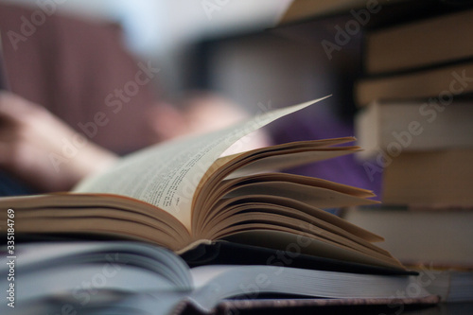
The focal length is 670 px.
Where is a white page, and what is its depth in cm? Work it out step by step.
Pixel: (175, 166)
Opposite edges: (77, 191), (326, 96)
Size in the image = sqrt((326 - 77)**2 + (191 - 96)**2) = 267 px
Actual size ~ 16.0 cm
Depth = focal length * actual size / size in the image = 670 * 16.0 / 267 = 40.1 cm
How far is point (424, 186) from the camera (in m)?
0.424
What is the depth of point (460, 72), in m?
0.410
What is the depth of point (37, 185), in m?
0.536
